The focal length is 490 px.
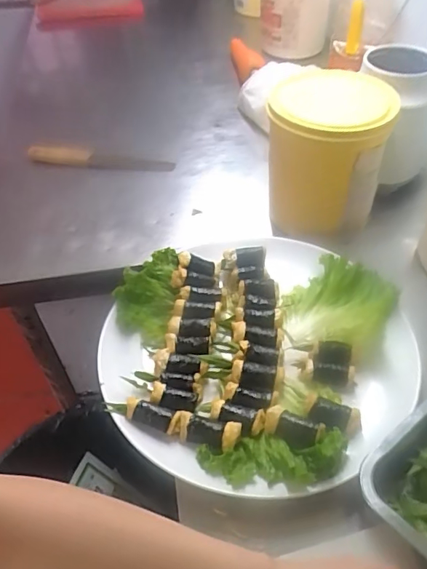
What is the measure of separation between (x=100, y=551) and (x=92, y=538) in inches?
0.40

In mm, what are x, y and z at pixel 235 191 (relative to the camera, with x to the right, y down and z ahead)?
(38, -159, 841)

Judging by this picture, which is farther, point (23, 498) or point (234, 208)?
point (234, 208)

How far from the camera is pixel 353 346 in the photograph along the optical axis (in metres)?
0.52

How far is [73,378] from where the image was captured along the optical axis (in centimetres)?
95.5

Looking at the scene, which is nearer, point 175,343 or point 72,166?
point 175,343

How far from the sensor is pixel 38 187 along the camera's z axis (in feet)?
2.88

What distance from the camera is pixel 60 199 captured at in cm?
85.1

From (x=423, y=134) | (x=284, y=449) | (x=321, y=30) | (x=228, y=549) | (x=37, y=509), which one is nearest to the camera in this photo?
(x=37, y=509)

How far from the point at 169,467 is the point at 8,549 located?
0.17 m

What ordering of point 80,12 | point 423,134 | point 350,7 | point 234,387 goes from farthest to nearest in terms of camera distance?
point 80,12 > point 350,7 > point 423,134 > point 234,387

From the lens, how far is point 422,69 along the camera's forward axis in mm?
689

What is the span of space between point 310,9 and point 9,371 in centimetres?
135.3

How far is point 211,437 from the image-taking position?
1.515 ft

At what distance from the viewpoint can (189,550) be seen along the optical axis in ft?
1.09

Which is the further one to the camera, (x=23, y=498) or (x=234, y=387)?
(x=234, y=387)

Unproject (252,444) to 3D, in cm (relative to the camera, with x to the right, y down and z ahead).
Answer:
(3.8, 15.6, 46.6)

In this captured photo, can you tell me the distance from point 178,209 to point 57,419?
1.585ft

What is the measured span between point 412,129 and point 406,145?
0.093ft

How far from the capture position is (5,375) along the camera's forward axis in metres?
1.61

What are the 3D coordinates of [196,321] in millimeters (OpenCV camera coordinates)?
(-19, 44, 563)

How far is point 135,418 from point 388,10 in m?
0.86

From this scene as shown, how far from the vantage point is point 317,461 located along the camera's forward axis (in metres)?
0.44
